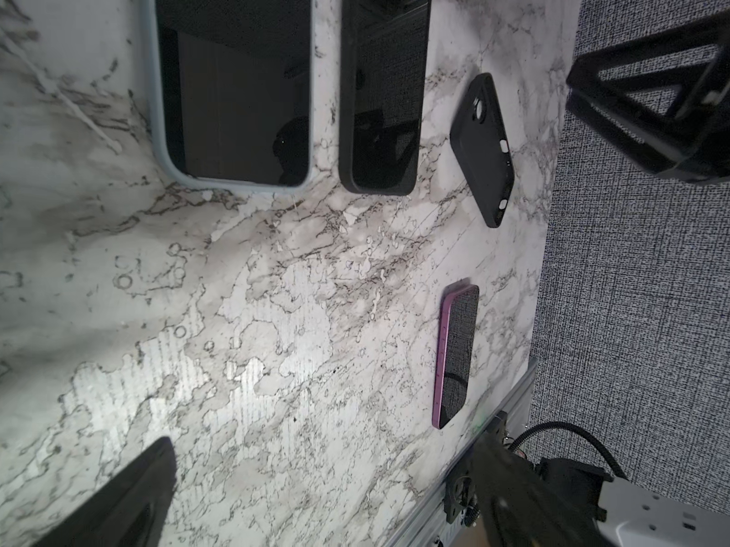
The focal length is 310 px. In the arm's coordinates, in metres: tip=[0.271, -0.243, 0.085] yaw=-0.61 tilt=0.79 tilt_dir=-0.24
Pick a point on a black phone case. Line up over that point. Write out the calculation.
Black phone case: at (478, 133)
Where the gripper would land: (207, 366)
Error right in the image: about 0.273 m
Error up in the image: about 0.140 m
Image right, in the arm's axes = (cos(yaw), sin(yaw)) = (cos(-0.61), sin(-0.61)) = (0.820, -0.573)
Image up, in the arm's axes = (-sin(yaw), cos(yaw)) = (0.573, 0.820)
Move = error right * image right + error up * image up = 0.273 * (0.820, -0.573) + 0.140 * (0.573, 0.820) = (0.304, -0.042) m
Target = tip + move = (0.271, -0.243) + (0.304, -0.042) = (0.575, -0.285) m
Distance to move = sqrt(0.304^2 + (-0.042)^2) = 0.307 m
Lined up before moving (within 0.02 m)? 0.307 >= 0.02, so no
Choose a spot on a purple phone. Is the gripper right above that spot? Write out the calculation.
Purple phone: at (460, 302)
Where the gripper would land: (207, 366)
Error right in the image: about 0.263 m
Error up in the image: about -0.016 m, ignoring height (the point only appears above the landing spot because of the viewpoint)
Image right, in the arm's axes = (cos(yaw), sin(yaw)) = (cos(-0.61), sin(-0.61)) = (0.820, -0.573)
Image up, in the arm's axes = (-sin(yaw), cos(yaw)) = (0.573, 0.820)
Move = error right * image right + error up * image up = 0.263 * (0.820, -0.573) + (-0.016) * (0.573, 0.820) = (0.206, -0.164) m
Target = tip + move = (0.271, -0.243) + (0.206, -0.164) = (0.477, -0.407) m
Distance to move = sqrt(0.206^2 + (-0.164)^2) = 0.263 m
Lined up (within 0.02 m)? 0.263 >= 0.02, so no
